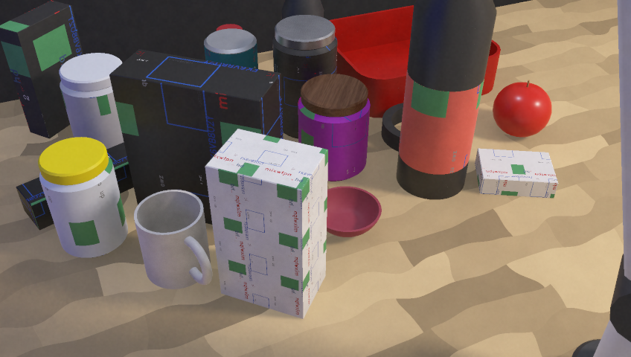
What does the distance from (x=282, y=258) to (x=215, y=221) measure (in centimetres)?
7.3

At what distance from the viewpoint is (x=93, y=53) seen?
0.831 metres

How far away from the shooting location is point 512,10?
125.4 cm

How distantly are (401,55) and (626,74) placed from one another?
708 millimetres

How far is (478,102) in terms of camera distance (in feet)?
2.438

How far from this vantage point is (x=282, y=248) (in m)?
0.604

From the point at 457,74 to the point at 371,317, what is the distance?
0.274 meters

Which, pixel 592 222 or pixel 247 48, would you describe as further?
pixel 247 48

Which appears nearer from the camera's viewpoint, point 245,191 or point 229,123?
point 245,191

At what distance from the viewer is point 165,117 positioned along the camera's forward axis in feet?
2.255

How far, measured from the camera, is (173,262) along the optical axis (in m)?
0.663

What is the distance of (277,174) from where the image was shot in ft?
1.863

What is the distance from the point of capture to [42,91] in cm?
86.9

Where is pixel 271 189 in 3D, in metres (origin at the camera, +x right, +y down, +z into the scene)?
(-0.039, 0.009, 0.564)

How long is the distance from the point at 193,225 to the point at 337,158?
225mm

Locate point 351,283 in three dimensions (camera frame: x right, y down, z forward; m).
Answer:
(0.039, 0.113, 0.695)

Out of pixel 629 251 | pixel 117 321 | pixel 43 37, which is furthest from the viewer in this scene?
pixel 43 37

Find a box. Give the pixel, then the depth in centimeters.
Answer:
(188, 117), 67.7 centimeters
